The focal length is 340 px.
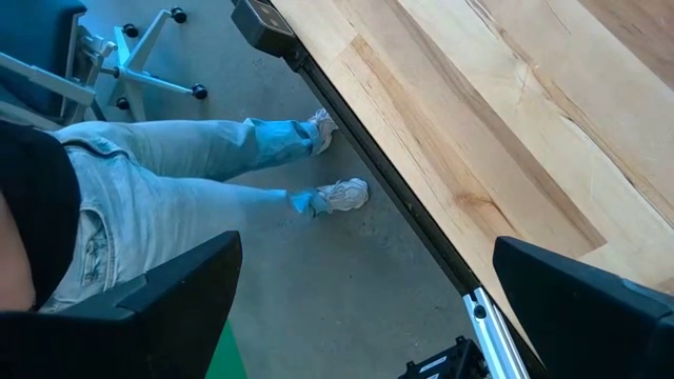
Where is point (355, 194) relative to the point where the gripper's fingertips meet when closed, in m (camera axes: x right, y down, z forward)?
(0.032, -0.005, 1.089)

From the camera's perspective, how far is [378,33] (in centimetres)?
32.0

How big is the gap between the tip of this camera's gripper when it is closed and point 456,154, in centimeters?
21.3

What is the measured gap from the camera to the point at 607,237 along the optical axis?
9.84 inches

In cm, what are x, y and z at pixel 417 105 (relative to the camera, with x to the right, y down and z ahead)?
(6.7, -7.6, 30.9)

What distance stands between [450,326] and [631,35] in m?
1.072

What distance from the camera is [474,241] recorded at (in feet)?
0.972

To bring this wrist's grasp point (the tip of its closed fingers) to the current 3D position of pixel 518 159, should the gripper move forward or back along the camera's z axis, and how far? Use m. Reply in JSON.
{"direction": "forward", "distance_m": 0.165}

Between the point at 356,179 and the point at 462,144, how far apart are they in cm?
93.7

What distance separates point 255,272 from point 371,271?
578 millimetres

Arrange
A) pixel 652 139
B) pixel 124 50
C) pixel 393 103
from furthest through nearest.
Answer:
pixel 124 50 > pixel 393 103 > pixel 652 139

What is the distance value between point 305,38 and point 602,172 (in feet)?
0.961

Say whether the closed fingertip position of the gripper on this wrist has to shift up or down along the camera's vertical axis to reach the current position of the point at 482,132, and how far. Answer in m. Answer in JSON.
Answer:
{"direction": "up", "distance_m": 0.067}

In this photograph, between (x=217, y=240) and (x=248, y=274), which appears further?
(x=248, y=274)

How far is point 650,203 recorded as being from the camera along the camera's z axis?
0.236 metres

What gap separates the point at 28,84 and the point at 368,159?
5.065 ft

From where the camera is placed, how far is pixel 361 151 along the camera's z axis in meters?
0.339

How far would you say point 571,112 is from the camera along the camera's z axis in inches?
9.99

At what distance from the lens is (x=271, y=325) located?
152.4 centimetres

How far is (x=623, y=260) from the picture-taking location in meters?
0.246

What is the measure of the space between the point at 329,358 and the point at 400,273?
503 mm

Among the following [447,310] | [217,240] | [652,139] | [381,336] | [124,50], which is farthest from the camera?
[124,50]

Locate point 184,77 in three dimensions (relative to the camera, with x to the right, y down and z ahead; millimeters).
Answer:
(-787, -561, 1691)

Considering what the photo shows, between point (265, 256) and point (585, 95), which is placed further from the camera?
point (265, 256)

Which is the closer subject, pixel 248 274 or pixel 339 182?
pixel 339 182

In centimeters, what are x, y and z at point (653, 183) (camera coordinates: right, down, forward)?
(21.5, -0.5, 23.5)

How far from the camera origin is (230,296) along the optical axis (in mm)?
98
